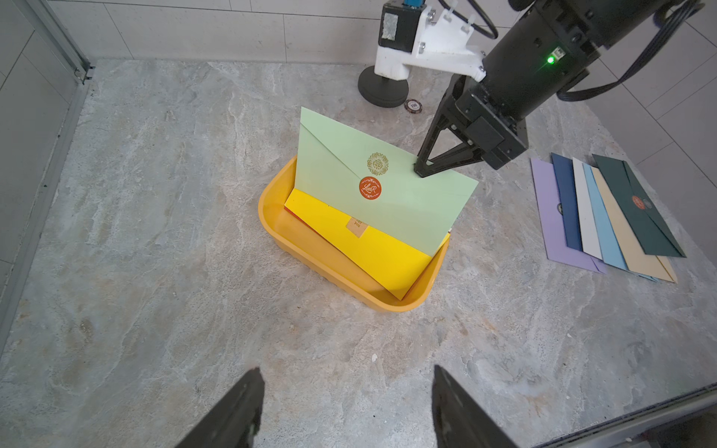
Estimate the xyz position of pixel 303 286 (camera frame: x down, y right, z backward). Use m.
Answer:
(0.068, -0.063, -0.340)

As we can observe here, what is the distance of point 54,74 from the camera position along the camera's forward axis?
40.7cm

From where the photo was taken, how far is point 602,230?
0.453m

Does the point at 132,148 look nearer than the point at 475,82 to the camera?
No

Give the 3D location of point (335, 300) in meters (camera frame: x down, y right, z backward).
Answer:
(0.086, -0.019, -0.339)

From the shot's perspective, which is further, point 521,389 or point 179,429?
point 521,389

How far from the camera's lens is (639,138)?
22.32 inches

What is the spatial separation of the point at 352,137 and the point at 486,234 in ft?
0.903

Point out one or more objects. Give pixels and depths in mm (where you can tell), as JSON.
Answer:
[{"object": "small round token", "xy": [413, 105], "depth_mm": 512}, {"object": "box", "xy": [272, 229]}, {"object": "green envelope", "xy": [387, 202], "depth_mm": 325}, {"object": "yellow envelope", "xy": [369, 252], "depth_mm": 355}]

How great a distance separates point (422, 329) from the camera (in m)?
0.340

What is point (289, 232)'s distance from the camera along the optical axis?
14.36 inches

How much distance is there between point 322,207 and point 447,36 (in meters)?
0.232

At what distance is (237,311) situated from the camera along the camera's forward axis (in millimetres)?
317

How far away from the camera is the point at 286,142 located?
431 millimetres

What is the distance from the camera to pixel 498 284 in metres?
0.382

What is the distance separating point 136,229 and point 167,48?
1.166 feet

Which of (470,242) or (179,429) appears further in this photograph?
(470,242)

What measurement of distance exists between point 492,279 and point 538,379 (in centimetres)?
13.1
